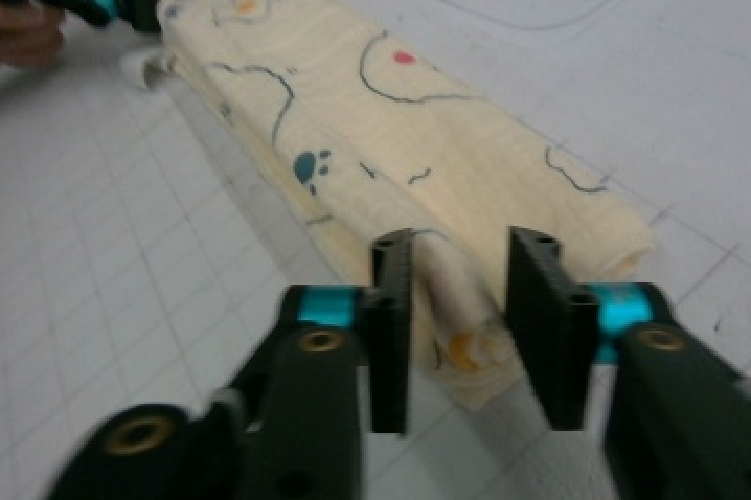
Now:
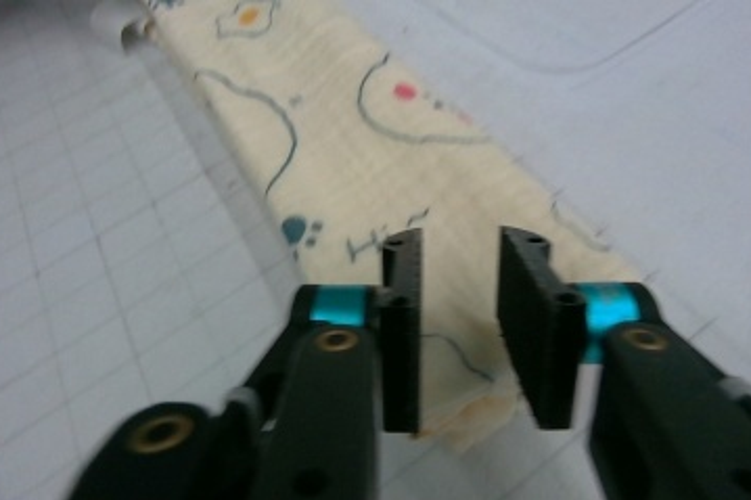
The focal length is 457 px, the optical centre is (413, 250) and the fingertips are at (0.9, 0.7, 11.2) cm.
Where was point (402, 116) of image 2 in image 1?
[402, 79]
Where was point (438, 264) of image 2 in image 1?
[439, 221]
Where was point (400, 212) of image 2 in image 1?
[403, 173]
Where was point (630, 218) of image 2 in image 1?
[637, 158]
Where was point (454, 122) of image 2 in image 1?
[452, 82]
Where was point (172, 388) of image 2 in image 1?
[213, 377]
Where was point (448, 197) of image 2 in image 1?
[447, 154]
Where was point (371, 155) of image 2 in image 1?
[373, 119]
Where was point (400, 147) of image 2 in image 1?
[401, 109]
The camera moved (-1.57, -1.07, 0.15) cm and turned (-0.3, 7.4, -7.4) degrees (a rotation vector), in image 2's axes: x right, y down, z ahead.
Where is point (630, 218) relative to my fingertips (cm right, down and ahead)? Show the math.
Match in image 1: (637, 158)
Lens distortion: small
Corrected for the turn = (637, 158) rotated by (0.3, -7.4, 7.4) degrees = (577, 185)
Shift in x = 577 − 630 = -53 px
Pixels from centre = 577 − 413 = 164 px
Depth = (focal length × move right − pixels from centre × move ahead) ÷ shift = (457 × (-1.57) − 164 × 0.15) ÷ (-53) = (-717.49 − 24.6) ÷ (-53) = -742.09 ÷ (-53) = 14.0 cm
Right of the camera = (x − centre x) × depth ÷ focal length = (630 − 413) × 14.0 ÷ 457 = 6.6 cm
Down from the camera = (y − centre y) × depth ÷ focal length = (218 − 250) × 14.0 ÷ 457 = -1.0 cm
From the fingertips = (right, down, depth) − fingertips = (6.6, -1.0, 14.0) − (0.9, 0.7, 11.2) = (5.7, -1.7, 2.8) cm
Would the fingertips close on that exact spot? no
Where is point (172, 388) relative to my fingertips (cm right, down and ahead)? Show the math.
Match in image 1: (213, 377)
Lens distortion: small
Corrected for the turn = (213, 377) rotated by (0.3, -7.4, 7.4) degrees = (122, 351)
Shift in x = 122 − 172 = -50 px
Pixels from centre = 122 − 413 = -291 px
Depth = (focal length × move right − pixels from centre × move ahead) ÷ shift = (457 × (-1.57) − (-291) × 0.15) ÷ (-50) = (-717.49 − (-43.65)) ÷ (-50) = -673.84 ÷ (-50) = 13.5 cm
Right of the camera = (x − centre x) × depth ÷ focal length = (172 − 413) × 13.5 ÷ 457 = -7.1 cm
Down from the camera = (y − centre y) × depth ÷ focal length = (388 − 250) × 13.5 ÷ 457 = 4.1 cm
From the fingertips = (right, down, depth) − fingertips = (-7.1, 4.1, 13.5) − (0.9, 0.7, 11.2) = (-8.0, 3.4, 2.3) cm
Would the fingertips close on that exact spot? no
